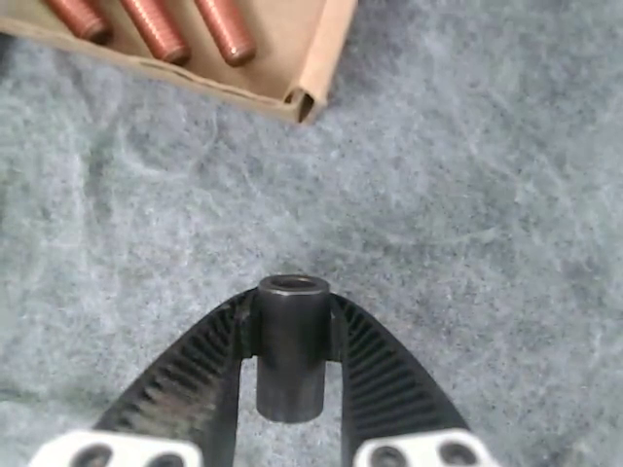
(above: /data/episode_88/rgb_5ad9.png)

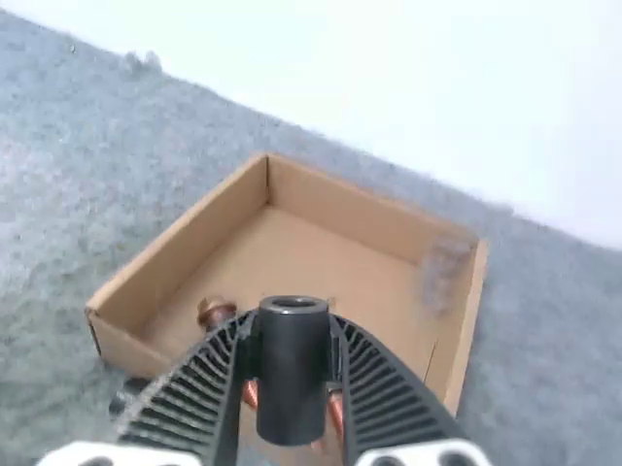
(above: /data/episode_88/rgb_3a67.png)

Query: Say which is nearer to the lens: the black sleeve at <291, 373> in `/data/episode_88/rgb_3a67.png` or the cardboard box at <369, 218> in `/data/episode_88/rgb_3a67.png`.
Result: It looks like the black sleeve is nearer.
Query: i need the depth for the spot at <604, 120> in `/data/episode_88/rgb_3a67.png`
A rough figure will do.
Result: 30 cm.
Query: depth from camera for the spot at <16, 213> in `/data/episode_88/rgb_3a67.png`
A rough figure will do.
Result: I'd say 26 cm.
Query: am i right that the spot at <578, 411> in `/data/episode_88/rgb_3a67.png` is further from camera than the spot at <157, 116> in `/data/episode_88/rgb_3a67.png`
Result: No
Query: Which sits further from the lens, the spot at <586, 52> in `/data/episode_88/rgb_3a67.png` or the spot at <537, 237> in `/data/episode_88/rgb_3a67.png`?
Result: The spot at <537, 237> in `/data/episode_88/rgb_3a67.png`, it's more distant.
